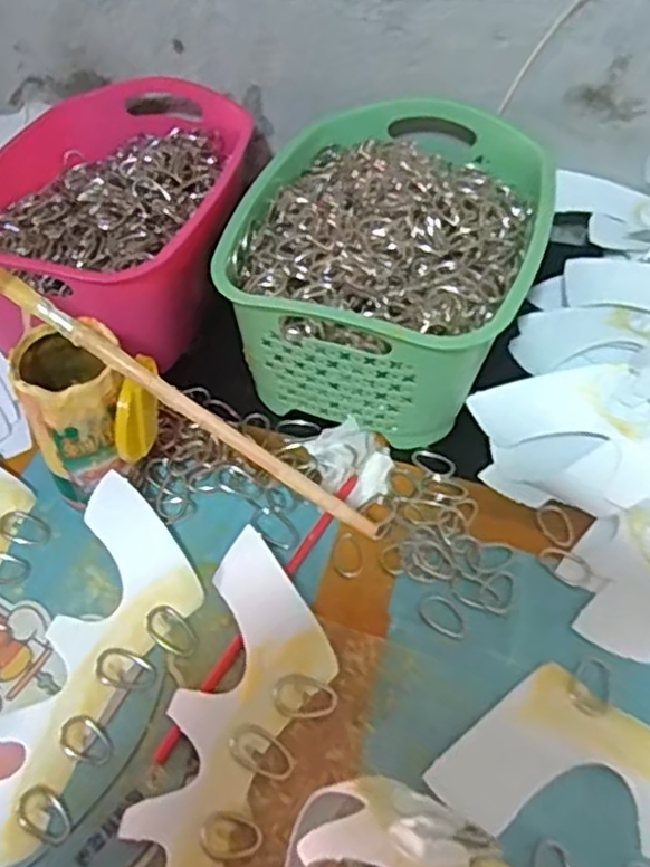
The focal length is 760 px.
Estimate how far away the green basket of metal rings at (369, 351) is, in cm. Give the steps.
Endpoints: (453, 101), (298, 414)
Actual size: about 26.3 cm
Apparent size = sqrt((453 - 298)^2 + (414 - 101)^2) = 349 px
Depth = focal length * actual size / apparent size = 760 * 26.3 / 349 = 57.3 cm
